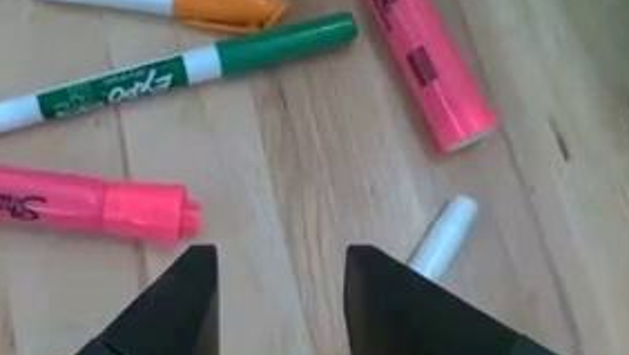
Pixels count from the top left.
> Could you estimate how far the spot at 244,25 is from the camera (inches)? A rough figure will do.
About 9 inches.
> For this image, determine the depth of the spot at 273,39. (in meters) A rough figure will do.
Around 0.23 meters.
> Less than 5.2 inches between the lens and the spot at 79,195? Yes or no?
no
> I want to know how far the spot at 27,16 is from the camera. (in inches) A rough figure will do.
About 9 inches from the camera.
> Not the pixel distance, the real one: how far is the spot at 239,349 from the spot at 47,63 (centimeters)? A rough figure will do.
Straight line: 11 centimeters.
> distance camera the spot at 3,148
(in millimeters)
I'd say 226 millimeters.
